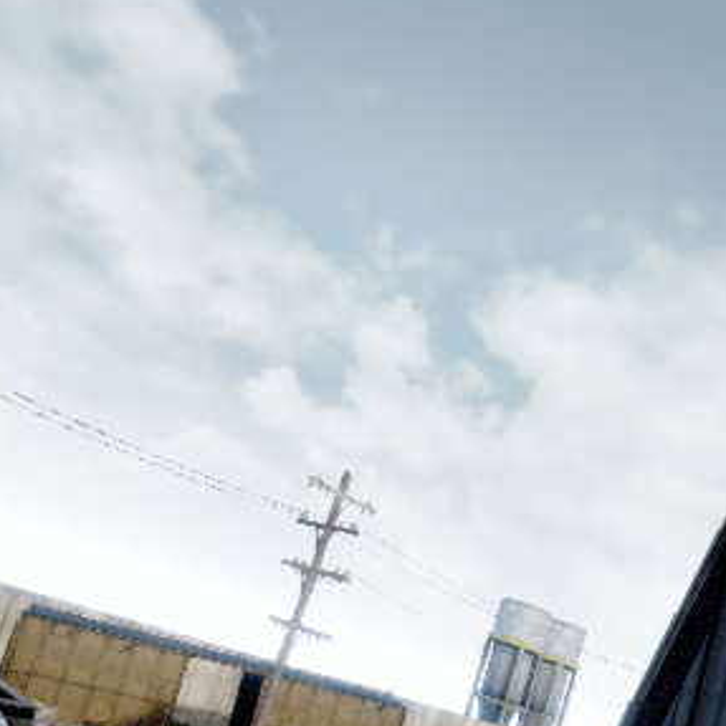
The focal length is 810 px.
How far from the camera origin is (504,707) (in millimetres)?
57845

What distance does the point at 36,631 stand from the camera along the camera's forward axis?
77.2 ft

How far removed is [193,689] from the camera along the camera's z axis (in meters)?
33.3

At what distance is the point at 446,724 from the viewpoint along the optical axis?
4429 centimetres
